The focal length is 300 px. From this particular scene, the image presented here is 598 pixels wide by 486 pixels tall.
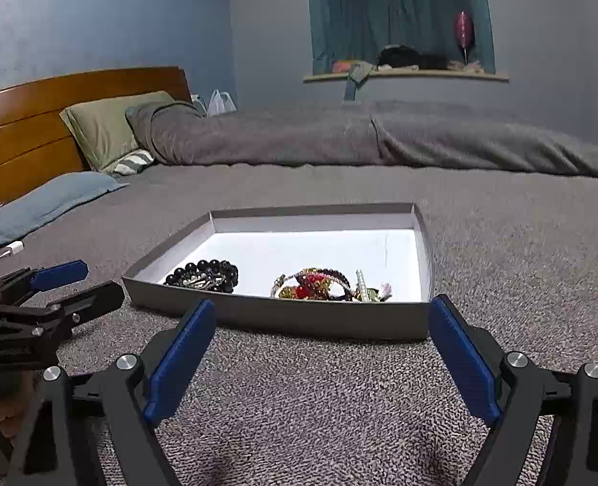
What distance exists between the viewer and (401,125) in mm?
674

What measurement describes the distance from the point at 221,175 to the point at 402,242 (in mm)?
608

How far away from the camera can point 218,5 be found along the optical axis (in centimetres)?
187.0

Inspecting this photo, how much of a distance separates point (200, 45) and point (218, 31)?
0.953ft

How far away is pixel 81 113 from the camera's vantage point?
39.68 inches

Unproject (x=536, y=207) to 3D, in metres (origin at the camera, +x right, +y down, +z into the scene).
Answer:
(0.369, -0.050, 0.354)

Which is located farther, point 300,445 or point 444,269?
point 444,269

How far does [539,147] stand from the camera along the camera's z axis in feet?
1.616

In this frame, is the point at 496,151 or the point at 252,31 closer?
the point at 496,151

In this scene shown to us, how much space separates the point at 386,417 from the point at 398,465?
0.107 ft

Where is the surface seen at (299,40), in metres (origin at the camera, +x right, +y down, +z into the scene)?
(-0.022, -1.618, 1.988)

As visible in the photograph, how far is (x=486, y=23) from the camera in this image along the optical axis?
138.3cm

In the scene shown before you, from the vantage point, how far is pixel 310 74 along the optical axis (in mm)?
2094

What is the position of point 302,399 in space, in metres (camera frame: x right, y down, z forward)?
(0.001, 0.095, 0.162)

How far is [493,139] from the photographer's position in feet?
1.820

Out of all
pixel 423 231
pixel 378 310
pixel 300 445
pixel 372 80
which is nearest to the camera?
pixel 300 445

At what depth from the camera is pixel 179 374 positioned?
0.082 meters

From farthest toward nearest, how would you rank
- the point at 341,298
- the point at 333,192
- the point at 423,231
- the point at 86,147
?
1. the point at 86,147
2. the point at 333,192
3. the point at 423,231
4. the point at 341,298

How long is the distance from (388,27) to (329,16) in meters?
0.612

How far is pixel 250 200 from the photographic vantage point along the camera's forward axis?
0.567 meters

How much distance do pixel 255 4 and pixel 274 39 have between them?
1.384ft

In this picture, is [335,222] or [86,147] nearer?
[335,222]

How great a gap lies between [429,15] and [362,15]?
63.4 cm
